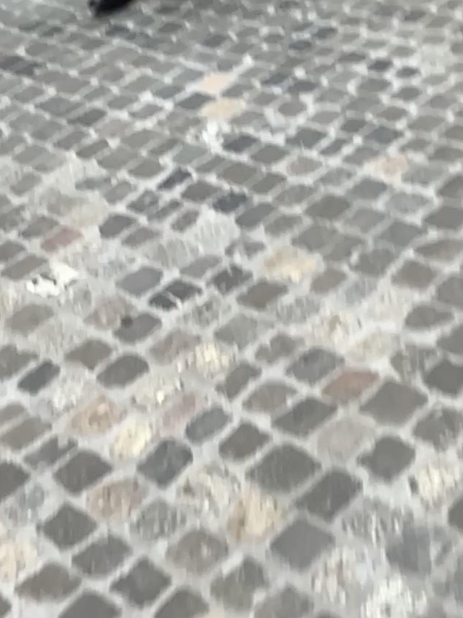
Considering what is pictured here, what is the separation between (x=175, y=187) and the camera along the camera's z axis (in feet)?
8.95

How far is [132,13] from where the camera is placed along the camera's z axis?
11.7ft

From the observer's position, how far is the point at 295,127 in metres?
2.83

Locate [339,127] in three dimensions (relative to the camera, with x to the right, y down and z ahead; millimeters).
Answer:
(262, -440, 2791)

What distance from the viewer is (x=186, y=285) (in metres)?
2.42

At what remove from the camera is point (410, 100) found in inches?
111

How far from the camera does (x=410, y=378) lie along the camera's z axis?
80.6 inches

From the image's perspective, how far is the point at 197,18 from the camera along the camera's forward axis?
3459 mm

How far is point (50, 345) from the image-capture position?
236 centimetres

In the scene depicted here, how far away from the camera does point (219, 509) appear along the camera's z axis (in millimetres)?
1906
